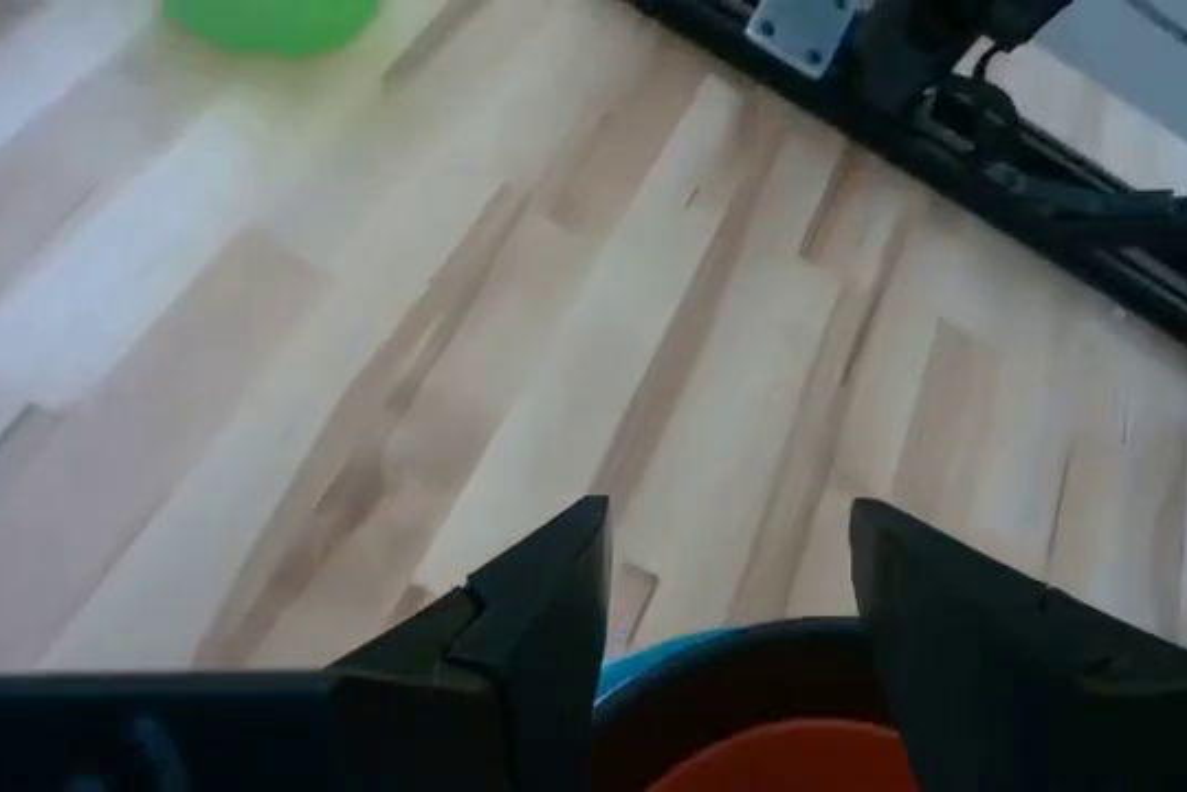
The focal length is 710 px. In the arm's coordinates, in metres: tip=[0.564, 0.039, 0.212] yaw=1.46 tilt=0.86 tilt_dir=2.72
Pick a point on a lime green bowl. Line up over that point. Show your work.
Lime green bowl: at (289, 36)
Where the gripper would land: (536, 660)
Error right in the picture ≈ -0.136 m
Error up in the picture ≈ 0.255 m
Picture right, in the arm's axes = (cos(yaw), sin(yaw)) = (cos(1.46), sin(1.46)) = (0.111, 0.994)
Picture up, in the arm's axes = (-sin(yaw), cos(yaw)) = (-0.994, 0.111)
Move = error right · picture right + error up · picture up = -0.136 · (0.111, 0.994) + 0.255 · (-0.994, 0.111) = (-0.269, -0.107) m
Goal = tip + move = (0.564, 0.039) + (-0.269, -0.107) = (0.295, -0.068) m
Distance to move = √((-0.269)² + (-0.107)²) = 0.289 m
Already lined up (within 0.02 m)? 0.289 ≥ 0.02, so no
